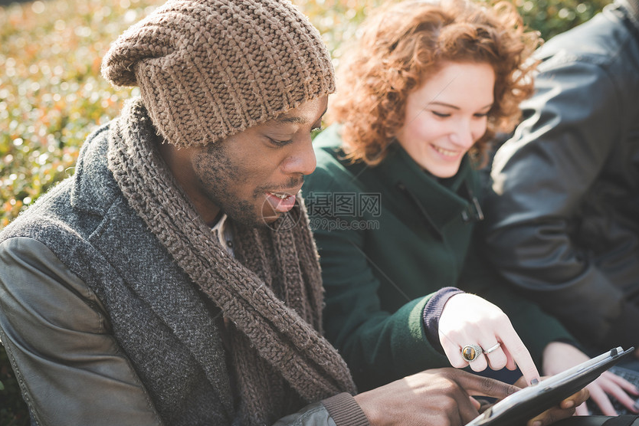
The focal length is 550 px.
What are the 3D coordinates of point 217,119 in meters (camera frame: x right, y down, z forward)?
(-0.33, -0.31, 1.80)

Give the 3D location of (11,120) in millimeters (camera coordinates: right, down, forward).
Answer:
(-1930, -579, 3472)

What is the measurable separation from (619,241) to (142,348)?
2.91 metres

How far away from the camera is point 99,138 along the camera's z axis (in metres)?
2.09

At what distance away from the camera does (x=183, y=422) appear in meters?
2.05

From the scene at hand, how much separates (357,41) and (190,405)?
6.70 ft

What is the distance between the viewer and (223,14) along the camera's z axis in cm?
172

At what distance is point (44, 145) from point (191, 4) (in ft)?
5.95

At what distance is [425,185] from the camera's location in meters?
2.76

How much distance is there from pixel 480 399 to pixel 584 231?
163 cm

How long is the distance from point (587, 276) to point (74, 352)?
2586mm

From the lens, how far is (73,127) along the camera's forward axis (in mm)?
3263

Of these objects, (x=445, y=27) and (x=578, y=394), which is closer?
(x=578, y=394)

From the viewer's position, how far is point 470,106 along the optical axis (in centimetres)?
270

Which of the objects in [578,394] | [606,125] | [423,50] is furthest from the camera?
[606,125]

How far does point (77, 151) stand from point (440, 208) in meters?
1.89

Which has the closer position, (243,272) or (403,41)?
(243,272)

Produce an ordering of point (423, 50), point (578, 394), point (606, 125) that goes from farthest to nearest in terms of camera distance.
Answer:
point (606, 125) → point (423, 50) → point (578, 394)

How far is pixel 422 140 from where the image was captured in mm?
2765

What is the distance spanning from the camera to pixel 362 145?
2780mm

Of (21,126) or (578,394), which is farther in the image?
(21,126)

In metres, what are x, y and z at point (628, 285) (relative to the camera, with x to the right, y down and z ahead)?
(1.89, 0.44, 3.37)

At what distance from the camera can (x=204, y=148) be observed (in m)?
1.89
